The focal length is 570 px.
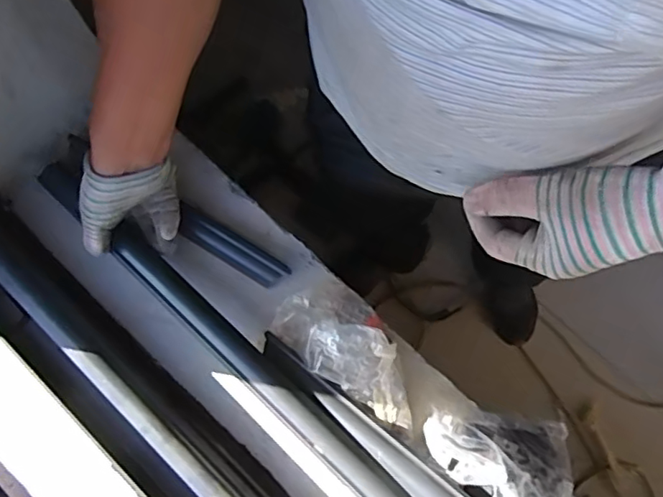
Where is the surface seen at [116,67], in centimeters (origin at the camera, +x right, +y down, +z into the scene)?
(-17.2, -14.4, 44.7)

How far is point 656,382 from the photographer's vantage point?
135.5 centimetres

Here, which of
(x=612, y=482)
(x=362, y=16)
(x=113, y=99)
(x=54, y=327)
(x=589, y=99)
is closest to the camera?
(x=589, y=99)

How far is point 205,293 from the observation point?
602mm

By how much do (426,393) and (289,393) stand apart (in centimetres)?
14.8

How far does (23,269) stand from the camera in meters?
0.608

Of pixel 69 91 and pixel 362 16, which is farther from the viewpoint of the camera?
pixel 69 91

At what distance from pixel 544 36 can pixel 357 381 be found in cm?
36.9

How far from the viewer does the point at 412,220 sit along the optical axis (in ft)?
4.575

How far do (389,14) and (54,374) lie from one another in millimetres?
485

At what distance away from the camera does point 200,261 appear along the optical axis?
1.989ft

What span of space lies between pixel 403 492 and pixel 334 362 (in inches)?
5.20

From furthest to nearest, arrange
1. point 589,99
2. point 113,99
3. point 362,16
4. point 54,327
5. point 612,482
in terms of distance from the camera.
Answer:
point 612,482 → point 54,327 → point 113,99 → point 362,16 → point 589,99

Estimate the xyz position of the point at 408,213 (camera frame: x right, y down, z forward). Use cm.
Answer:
(18.9, -8.6, 140.1)

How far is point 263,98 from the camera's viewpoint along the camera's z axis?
1.477 m

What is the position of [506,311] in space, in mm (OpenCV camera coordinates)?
(394, 142, 1285)

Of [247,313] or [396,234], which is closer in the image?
[247,313]

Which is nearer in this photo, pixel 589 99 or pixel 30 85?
pixel 589 99

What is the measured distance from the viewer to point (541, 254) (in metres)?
0.406

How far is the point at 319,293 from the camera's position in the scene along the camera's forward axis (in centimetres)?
60.2

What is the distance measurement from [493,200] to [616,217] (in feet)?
0.262

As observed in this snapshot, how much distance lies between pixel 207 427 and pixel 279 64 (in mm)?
1131

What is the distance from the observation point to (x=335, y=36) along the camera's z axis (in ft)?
1.297
